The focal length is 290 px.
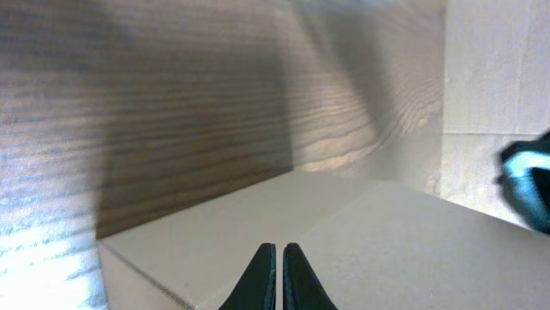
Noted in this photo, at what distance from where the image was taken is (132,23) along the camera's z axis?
174 mm

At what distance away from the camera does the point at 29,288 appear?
14.8cm

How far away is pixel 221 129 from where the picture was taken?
0.233 m

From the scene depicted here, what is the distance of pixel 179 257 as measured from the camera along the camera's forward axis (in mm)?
143

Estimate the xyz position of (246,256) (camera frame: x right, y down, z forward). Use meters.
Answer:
(-0.014, 0.048, 0.140)

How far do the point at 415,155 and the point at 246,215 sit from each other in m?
0.582

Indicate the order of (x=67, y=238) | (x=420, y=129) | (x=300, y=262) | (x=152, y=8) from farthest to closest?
(x=420, y=129) > (x=152, y=8) > (x=67, y=238) > (x=300, y=262)

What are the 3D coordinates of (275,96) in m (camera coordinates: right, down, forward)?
(0.001, -0.056, 0.280)

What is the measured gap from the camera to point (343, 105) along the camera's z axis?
38.3 cm

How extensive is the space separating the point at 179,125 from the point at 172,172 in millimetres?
33

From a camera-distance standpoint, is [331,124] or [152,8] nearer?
[152,8]

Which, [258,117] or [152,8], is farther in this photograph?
[258,117]

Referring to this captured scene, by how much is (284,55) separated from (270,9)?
0.140ft

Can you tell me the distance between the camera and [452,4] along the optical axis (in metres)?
0.751

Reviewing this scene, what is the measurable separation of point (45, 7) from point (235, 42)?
0.408 ft

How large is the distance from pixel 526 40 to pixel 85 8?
908 millimetres

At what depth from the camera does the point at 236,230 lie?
16.9 cm

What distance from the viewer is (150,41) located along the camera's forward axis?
0.603ft

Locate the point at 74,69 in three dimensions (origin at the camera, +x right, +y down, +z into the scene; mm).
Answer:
(-106, -45, 154)

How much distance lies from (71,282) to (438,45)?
33.55 inches

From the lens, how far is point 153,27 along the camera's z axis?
18.5 centimetres

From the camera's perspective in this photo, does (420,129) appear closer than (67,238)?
No

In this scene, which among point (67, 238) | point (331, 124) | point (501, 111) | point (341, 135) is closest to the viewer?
point (67, 238)
